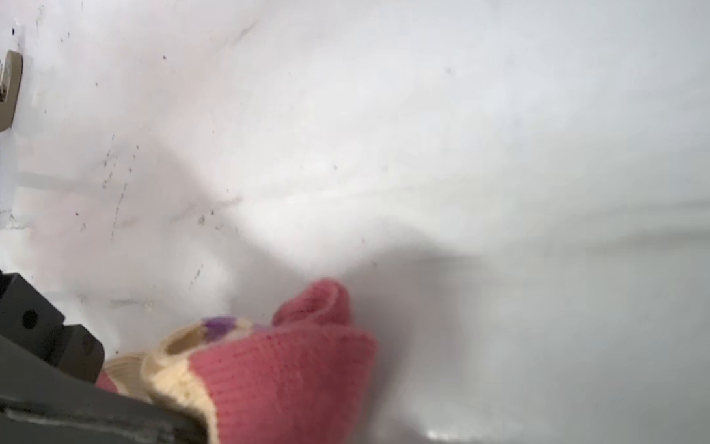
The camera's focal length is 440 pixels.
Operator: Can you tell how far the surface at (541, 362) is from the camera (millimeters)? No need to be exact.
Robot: 85 mm.
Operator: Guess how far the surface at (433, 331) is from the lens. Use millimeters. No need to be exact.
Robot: 97 mm.
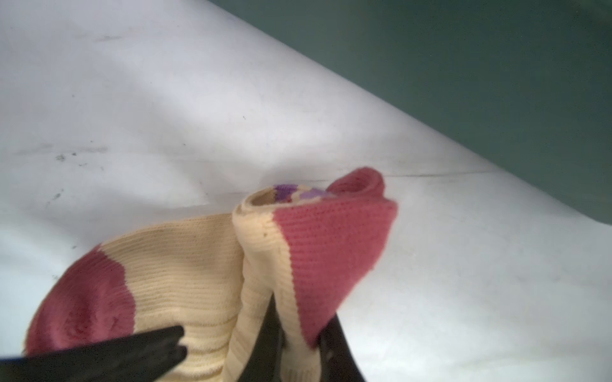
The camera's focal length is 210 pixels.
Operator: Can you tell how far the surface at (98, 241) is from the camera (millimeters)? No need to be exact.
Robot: 111 mm.
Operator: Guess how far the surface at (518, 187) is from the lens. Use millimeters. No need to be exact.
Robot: 119 mm.
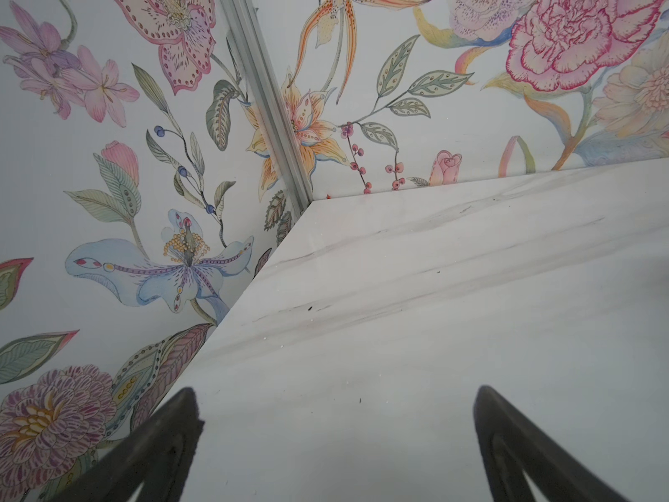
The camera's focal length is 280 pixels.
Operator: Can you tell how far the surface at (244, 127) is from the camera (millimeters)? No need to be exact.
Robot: 461 mm.
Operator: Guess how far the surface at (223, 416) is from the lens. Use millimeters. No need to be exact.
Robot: 232 mm.
